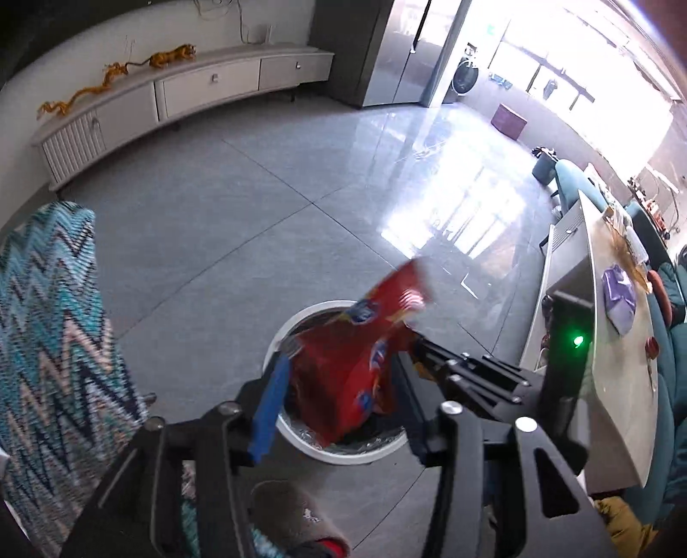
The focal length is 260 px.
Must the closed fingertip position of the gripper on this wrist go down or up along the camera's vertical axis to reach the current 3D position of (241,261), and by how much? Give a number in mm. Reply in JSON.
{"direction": "up", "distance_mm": 115}

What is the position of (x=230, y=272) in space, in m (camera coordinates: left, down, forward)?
(0.304, -0.048, 0.692)

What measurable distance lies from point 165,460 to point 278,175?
104.0cm

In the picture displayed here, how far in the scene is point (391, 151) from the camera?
124.2cm

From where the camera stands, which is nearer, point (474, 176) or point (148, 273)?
point (148, 273)

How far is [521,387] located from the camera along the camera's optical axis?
0.514 ft

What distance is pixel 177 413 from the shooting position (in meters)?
0.47

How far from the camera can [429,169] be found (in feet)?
4.05

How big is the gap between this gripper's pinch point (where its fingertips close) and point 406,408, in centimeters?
4.8

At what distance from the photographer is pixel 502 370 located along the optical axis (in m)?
0.19

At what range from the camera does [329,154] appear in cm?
109.9

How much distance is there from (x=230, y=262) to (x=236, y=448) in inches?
28.10

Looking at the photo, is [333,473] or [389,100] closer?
[333,473]

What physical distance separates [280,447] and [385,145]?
142.6 centimetres

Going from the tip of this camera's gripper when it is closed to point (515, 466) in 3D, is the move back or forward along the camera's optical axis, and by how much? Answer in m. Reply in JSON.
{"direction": "back", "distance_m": 0.079}

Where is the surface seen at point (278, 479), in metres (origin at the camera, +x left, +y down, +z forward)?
(0.133, 0.410, 0.449)

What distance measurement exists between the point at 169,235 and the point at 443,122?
86.43 inches

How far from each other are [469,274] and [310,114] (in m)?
1.25

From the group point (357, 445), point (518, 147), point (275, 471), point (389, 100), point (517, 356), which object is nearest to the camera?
point (357, 445)

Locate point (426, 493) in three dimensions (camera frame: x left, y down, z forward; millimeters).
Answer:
(-212, 498, 476)

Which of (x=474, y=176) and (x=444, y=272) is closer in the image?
(x=444, y=272)

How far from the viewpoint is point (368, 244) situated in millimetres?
847

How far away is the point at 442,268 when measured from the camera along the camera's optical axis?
2.863 ft

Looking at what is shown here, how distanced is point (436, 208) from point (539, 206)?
1.18 metres

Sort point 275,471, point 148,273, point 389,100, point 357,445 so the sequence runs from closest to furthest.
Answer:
point 357,445 → point 275,471 → point 148,273 → point 389,100

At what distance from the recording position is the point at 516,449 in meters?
0.06

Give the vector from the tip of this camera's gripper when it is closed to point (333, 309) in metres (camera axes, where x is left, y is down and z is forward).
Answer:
(0.010, -0.004, 0.278)
